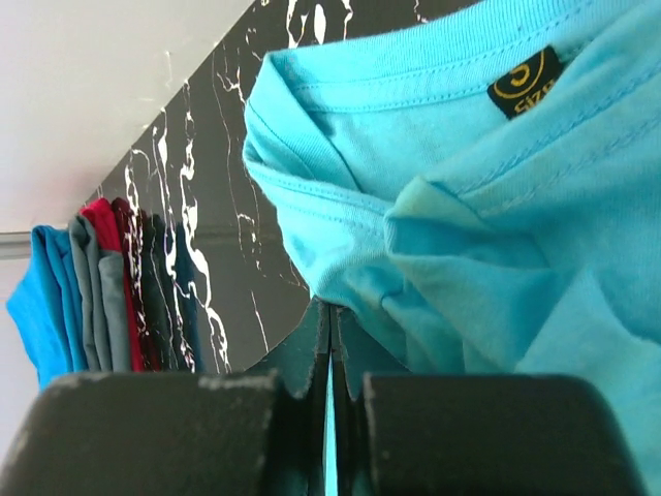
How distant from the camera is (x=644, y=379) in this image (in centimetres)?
8.4

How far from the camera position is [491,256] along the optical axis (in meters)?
0.11

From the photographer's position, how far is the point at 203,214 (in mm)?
234

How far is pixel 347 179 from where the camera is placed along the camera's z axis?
14.5 centimetres

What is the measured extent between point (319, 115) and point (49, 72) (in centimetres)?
16.7

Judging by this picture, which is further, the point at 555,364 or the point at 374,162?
the point at 374,162

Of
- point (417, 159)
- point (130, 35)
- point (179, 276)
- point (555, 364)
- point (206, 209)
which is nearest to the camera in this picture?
point (555, 364)

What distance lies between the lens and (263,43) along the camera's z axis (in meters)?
0.18

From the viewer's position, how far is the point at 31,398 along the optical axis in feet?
1.67

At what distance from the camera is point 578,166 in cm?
9.1

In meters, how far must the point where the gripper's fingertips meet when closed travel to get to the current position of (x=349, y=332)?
0.04

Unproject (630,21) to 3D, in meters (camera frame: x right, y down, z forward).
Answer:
(0.060, -0.047, 0.082)

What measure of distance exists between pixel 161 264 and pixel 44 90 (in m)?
0.12

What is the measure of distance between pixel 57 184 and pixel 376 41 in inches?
14.74

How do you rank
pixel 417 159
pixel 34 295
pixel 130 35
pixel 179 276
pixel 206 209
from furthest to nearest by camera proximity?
pixel 34 295 > pixel 179 276 > pixel 206 209 > pixel 130 35 > pixel 417 159

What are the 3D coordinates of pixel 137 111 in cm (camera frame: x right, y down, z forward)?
(-13.1, -9.4, 26.8)

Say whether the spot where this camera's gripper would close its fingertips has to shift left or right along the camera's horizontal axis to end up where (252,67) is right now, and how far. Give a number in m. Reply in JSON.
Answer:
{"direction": "left", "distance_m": 0.036}

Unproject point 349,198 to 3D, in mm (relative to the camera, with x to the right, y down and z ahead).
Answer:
(5, -17, 131)

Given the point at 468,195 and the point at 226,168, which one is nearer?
the point at 468,195

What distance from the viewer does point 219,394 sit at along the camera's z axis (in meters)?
0.03

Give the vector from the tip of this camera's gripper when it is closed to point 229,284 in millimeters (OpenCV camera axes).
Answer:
(-55, -2, 69)

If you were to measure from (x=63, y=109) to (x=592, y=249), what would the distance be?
293mm

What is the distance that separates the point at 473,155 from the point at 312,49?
2.97 inches

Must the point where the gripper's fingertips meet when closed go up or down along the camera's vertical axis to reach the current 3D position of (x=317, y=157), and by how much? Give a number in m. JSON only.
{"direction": "up", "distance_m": 0.054}

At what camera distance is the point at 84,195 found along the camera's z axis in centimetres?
42.2

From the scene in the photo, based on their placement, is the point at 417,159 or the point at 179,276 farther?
the point at 179,276
